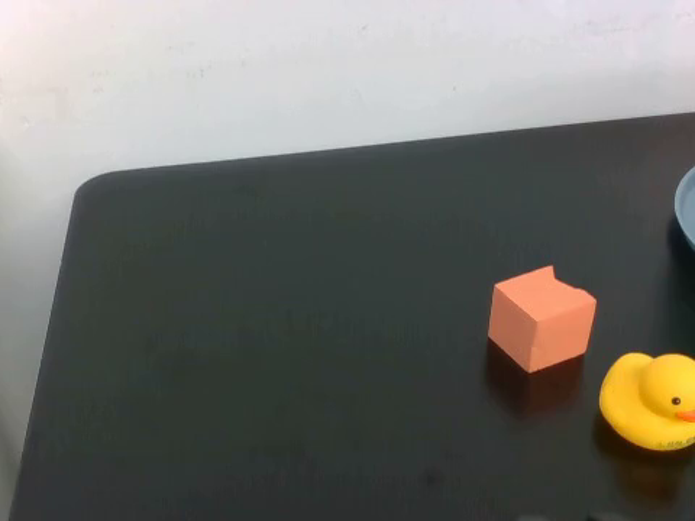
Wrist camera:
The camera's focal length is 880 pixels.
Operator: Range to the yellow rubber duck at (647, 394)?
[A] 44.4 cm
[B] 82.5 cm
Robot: A
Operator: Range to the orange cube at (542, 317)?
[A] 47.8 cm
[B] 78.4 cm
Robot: A
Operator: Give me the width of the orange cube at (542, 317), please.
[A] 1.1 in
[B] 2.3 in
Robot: B
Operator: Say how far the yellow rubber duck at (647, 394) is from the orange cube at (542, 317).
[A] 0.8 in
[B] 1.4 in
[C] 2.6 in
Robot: C
